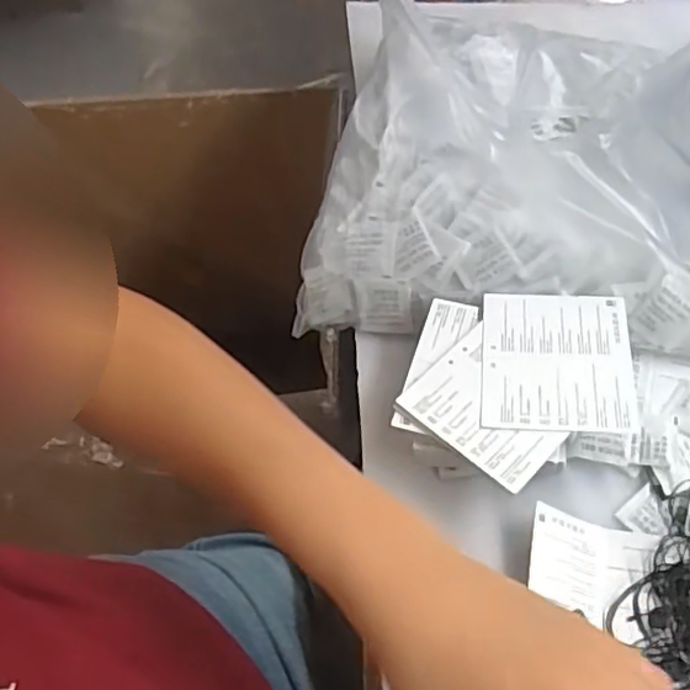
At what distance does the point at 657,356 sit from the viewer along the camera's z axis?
0.454 metres

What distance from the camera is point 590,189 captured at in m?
0.448

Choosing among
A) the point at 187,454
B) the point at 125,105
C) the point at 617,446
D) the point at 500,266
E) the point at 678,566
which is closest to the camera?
the point at 187,454

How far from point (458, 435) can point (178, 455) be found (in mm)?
156

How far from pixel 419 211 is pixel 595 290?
132mm

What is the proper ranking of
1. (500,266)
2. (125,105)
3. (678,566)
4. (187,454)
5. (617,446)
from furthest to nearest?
1. (125,105)
2. (500,266)
3. (617,446)
4. (678,566)
5. (187,454)

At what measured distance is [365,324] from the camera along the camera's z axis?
0.503m

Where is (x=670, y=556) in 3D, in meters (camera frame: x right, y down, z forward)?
(0.185, 0.120, 0.380)

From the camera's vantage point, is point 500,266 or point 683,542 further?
point 500,266

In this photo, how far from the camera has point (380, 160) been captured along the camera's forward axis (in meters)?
0.504

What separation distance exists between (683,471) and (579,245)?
158mm

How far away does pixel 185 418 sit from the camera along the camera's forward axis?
0.320 metres

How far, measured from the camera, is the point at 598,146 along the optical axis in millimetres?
442

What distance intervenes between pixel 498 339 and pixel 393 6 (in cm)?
37.6

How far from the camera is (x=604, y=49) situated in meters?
0.609

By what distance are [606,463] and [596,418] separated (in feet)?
0.156

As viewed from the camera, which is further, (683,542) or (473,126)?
(473,126)

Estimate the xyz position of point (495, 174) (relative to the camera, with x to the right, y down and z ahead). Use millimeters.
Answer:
(104, -117, 474)

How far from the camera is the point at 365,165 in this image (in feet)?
1.690

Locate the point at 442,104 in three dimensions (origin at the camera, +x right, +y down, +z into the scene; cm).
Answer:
(7.4, -17.9, 52.1)

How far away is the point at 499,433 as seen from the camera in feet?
1.289

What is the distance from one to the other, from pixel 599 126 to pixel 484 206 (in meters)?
0.089

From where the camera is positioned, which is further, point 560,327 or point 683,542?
point 560,327
